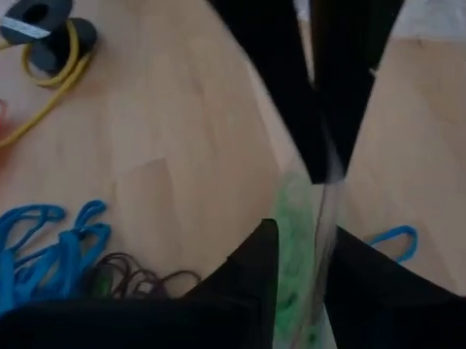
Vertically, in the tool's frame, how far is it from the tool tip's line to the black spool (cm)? 9.1 cm up
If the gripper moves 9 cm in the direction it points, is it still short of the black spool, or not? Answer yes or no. yes
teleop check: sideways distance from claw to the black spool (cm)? 21.8 cm left
